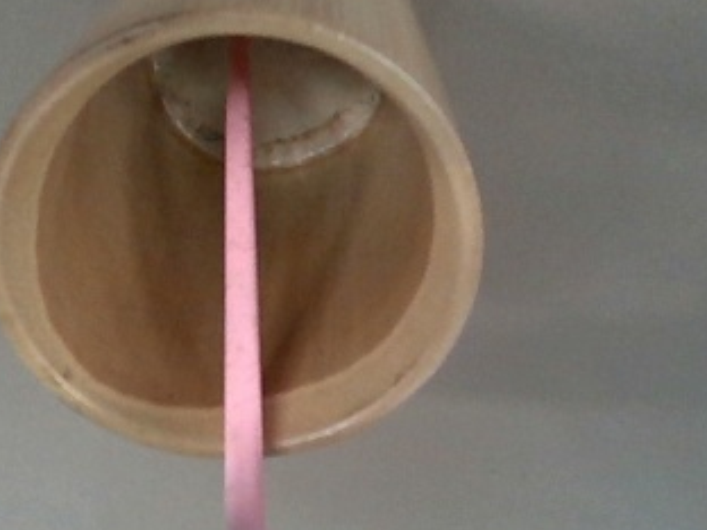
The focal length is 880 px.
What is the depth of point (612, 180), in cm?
26.5
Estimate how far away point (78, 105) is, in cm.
13.4
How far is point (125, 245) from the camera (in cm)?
18.4
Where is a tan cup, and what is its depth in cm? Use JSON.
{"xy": [105, 182], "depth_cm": 18.1}
